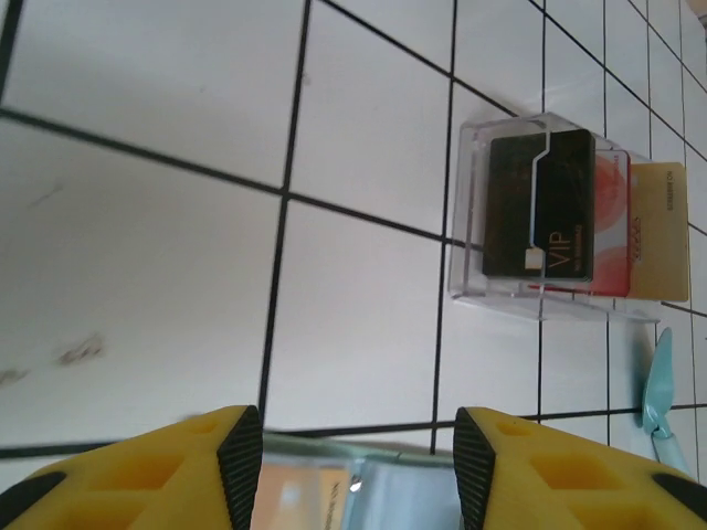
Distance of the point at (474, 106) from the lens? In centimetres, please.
27.1 cm
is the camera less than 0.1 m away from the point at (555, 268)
nope
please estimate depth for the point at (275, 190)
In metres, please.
0.185 m
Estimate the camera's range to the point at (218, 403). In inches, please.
6.4 in
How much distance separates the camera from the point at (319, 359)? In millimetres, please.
191 mm
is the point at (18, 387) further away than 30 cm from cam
nope
